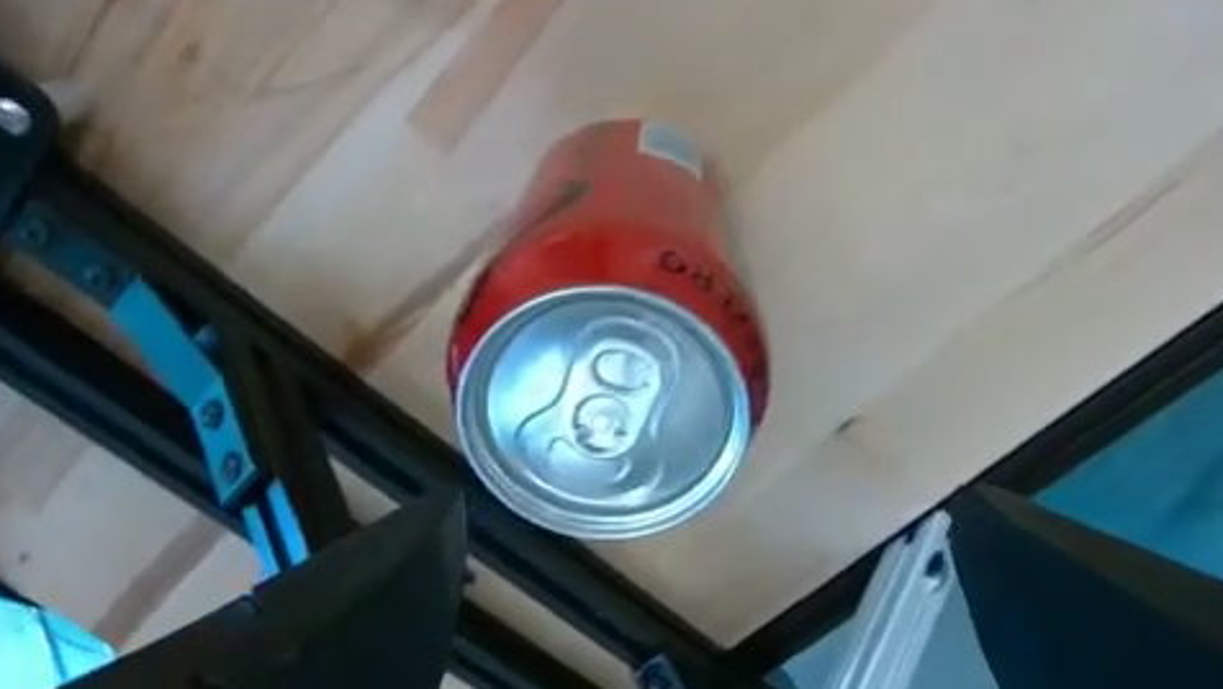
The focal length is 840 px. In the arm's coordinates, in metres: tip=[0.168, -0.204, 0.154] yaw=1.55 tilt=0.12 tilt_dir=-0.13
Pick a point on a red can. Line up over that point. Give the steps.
Red can: pixel (610, 404)
Where the gripper would land: (700, 381)
Error right in the picture ≈ -0.017 m
Error up in the picture ≈ -0.004 m
Picture right, in the arm's axes = (cos(yaw), sin(yaw)) = (cos(1.55), sin(1.55)) = (0.021, 1.000)
Picture up, in the arm's axes = (-sin(yaw), cos(yaw)) = (-1.000, 0.021)
Move = error right × picture right + error up × picture up = -0.017 × (0.021, 1.000) + (-0.004) × (-1.000, 0.021) = (0.004, -0.017) m
Goal = tip + move = (0.168, -0.204) + (0.004, -0.017) = (0.172, -0.221) m
Distance to move = √(0.004² + (-0.017)²) = 0.017 m
Lined up already (within 0.02 m)? 0.017 < 0.02, so yes
